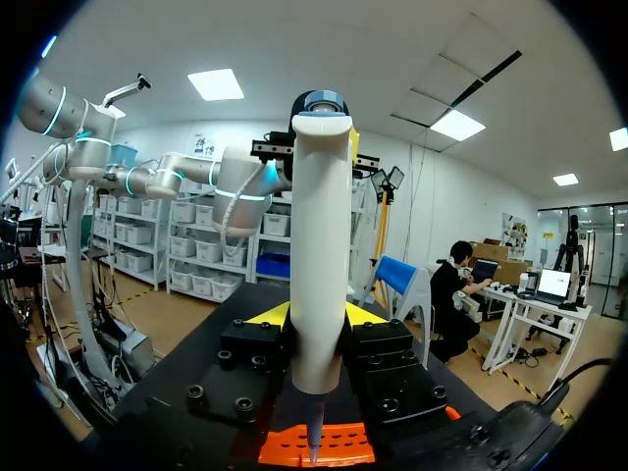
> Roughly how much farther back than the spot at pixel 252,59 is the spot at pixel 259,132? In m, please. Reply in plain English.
The depth of the spot at pixel 259,132 minus the depth of the spot at pixel 252,59 comes out to 1.27 m.
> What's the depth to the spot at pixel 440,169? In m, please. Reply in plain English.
Relative to the camera, the spot at pixel 440,169 sits at a depth of 2.90 m.
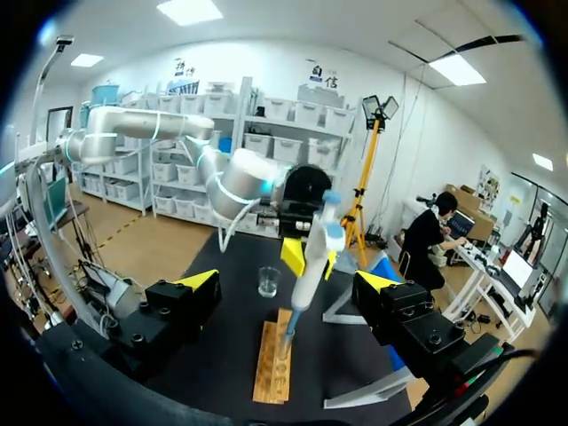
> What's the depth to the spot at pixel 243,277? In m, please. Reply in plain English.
Relative to the camera, the spot at pixel 243,277 sits at a depth of 0.62 m.
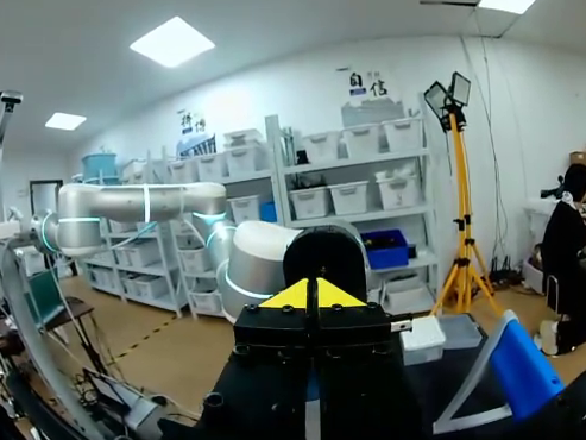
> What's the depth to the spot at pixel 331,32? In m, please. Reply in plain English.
Relative to the camera, the spot at pixel 331,32 sits at a depth of 1.87 m.
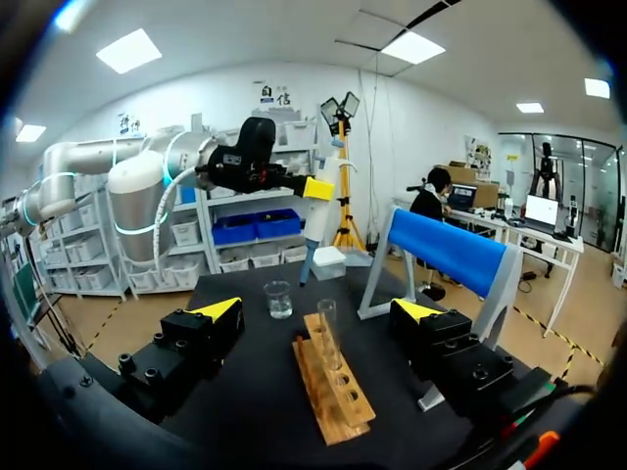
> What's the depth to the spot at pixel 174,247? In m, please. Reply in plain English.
Relative to the camera, the spot at pixel 174,247 sits at a depth of 1.76 m.
